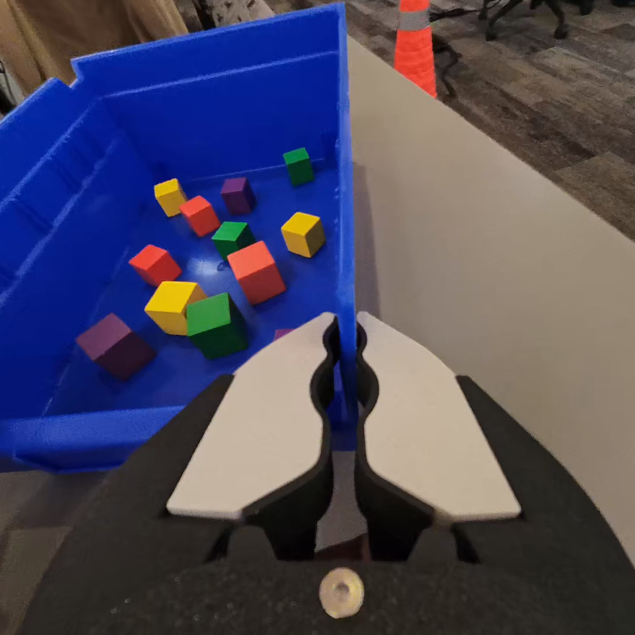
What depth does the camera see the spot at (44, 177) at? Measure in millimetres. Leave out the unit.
255
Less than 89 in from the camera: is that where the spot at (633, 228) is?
yes
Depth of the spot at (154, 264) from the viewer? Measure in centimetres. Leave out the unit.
25.9
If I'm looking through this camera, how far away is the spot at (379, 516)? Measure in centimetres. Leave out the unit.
6.9
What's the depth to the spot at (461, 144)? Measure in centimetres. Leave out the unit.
31.7
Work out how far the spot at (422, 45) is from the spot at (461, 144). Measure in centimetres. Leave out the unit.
146.5
